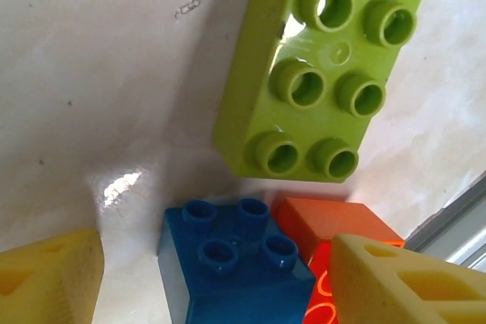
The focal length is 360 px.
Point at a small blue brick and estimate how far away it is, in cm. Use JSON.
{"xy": [237, 279], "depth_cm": 8.0}
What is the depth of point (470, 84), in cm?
11.9
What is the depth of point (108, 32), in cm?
7.9
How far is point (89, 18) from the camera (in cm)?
7.7
